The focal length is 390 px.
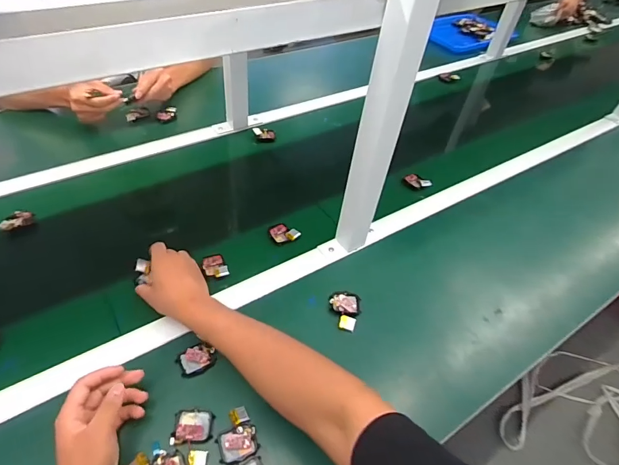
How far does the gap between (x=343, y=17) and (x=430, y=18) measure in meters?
0.093

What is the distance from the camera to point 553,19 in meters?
1.422

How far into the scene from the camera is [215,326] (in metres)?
0.476

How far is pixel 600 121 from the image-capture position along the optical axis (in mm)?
1015

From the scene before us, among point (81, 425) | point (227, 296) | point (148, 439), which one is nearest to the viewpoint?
point (81, 425)

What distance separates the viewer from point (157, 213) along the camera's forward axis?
1.169 metres

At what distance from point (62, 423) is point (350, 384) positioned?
300 millimetres

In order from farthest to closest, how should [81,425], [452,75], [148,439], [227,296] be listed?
[452,75] > [227,296] > [148,439] > [81,425]

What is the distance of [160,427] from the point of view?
0.458 m

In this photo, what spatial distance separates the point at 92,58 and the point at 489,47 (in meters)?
1.311

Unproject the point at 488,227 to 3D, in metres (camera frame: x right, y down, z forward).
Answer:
(0.344, -0.009, 0.768)

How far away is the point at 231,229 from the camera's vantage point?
1.134 meters

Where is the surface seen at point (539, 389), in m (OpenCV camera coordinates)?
(0.688, 0.472, 1.199)

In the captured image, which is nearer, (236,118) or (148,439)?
(148,439)

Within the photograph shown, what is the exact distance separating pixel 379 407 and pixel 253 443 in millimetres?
176

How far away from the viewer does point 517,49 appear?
1476mm

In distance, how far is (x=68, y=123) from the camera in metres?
0.911

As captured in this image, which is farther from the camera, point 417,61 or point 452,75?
point 452,75

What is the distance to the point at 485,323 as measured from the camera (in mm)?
630

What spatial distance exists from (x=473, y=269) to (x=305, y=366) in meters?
0.461

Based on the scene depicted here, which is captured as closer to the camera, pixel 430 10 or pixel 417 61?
pixel 430 10

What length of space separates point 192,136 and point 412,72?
0.570 m

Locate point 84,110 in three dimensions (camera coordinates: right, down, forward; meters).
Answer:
(-0.473, -0.256, 0.789)
